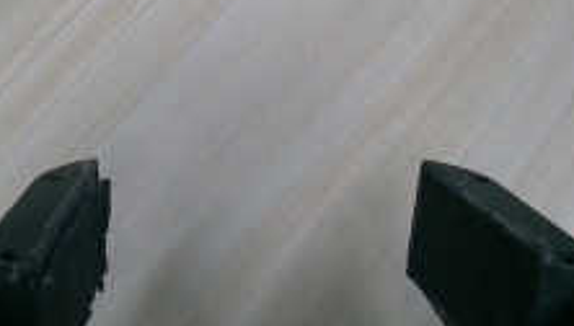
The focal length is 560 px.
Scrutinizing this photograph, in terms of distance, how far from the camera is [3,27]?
144 millimetres

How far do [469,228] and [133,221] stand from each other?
7.4cm

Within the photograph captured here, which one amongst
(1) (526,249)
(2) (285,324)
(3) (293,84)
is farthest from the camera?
(3) (293,84)

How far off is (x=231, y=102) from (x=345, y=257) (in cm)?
4.6

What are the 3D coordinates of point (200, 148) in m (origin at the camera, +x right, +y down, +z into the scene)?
(-0.021, -0.003, 0.134)

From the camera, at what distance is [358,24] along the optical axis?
0.491 feet

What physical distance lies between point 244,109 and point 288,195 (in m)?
0.024

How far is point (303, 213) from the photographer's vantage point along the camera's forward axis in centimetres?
13.0

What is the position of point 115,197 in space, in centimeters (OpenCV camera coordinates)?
(-4.1, 0.8, 12.8)

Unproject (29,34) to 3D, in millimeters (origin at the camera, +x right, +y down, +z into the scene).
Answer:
(-69, -35, 144)

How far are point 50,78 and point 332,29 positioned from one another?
0.074 m

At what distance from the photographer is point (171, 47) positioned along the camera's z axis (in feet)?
0.474

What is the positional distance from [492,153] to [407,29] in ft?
0.125

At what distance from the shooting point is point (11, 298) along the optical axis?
0.062 m

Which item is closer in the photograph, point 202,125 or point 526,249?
point 526,249

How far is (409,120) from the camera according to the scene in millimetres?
140

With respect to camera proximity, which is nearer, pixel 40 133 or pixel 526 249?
pixel 526 249

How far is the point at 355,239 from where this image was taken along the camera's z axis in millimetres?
129

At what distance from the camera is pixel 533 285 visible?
0.075 m

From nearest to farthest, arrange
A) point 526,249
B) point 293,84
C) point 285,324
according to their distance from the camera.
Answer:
point 526,249, point 285,324, point 293,84

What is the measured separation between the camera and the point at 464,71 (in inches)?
5.75

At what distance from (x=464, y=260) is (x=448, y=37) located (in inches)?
3.06
